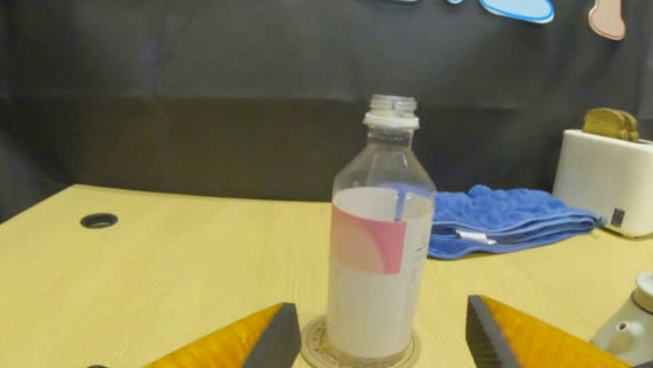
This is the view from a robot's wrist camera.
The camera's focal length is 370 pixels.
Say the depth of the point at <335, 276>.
About 23.1cm
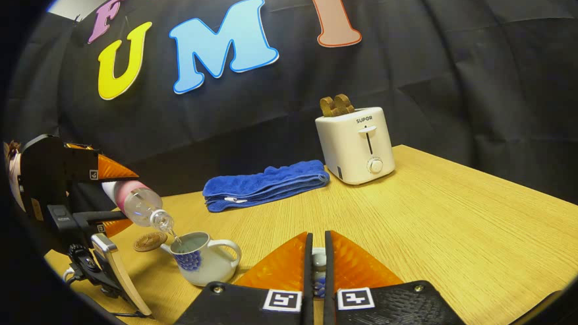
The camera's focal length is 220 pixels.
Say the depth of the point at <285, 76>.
About 61.4cm
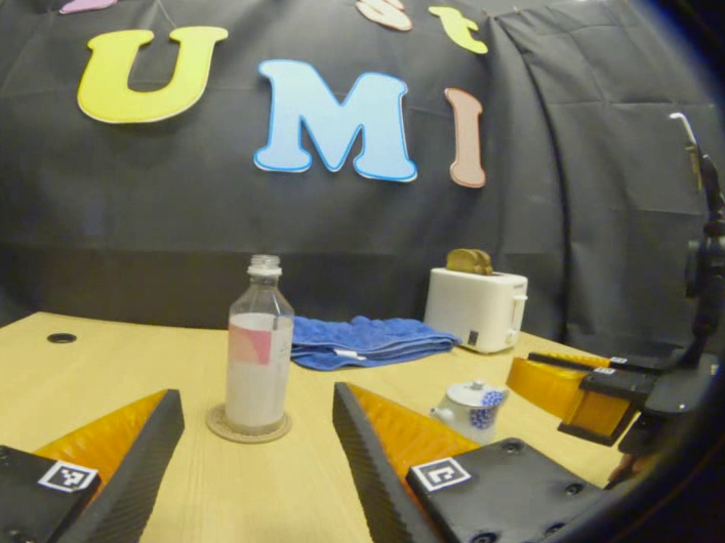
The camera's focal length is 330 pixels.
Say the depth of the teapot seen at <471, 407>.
About 28.1cm
